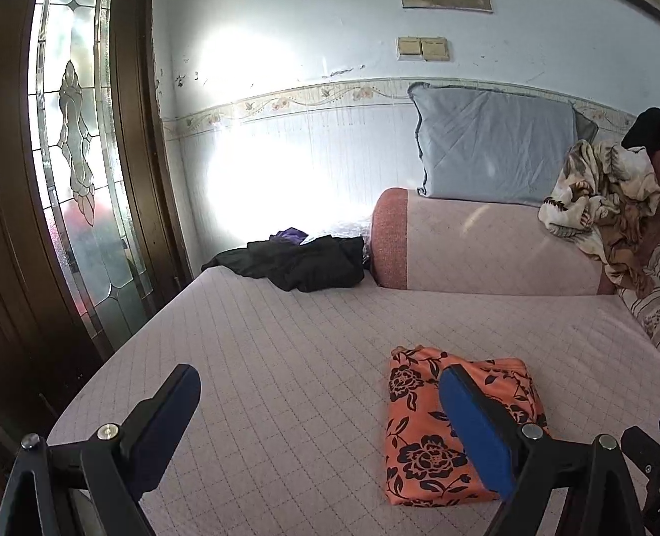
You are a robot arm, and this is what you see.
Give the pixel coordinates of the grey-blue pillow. (494, 147)
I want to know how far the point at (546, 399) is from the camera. 39.0 cm
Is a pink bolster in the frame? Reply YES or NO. YES
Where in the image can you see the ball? I don't see the ball anywhere in the frame.
